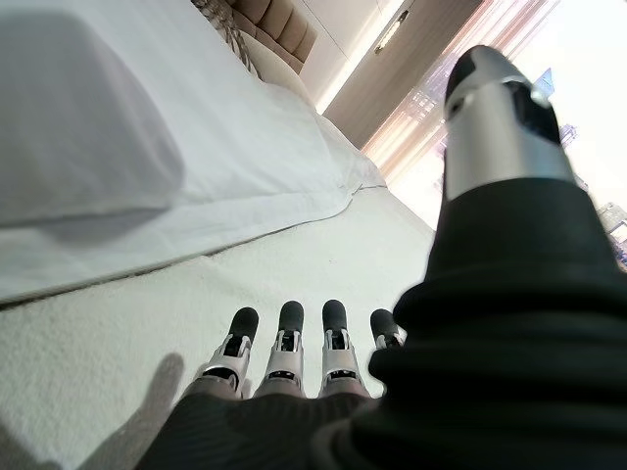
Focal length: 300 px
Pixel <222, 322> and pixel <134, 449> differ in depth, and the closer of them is pixel <134, 449>.
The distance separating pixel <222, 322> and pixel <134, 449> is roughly 7.9 cm.
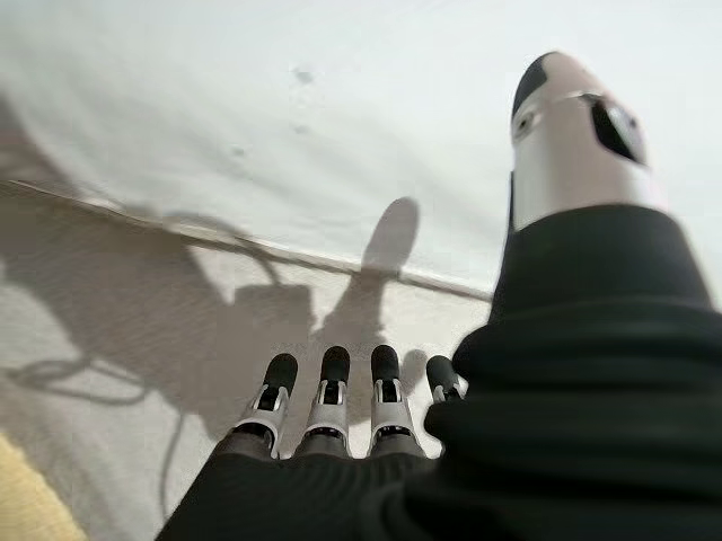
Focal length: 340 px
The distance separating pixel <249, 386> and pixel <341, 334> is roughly 4.5 cm.
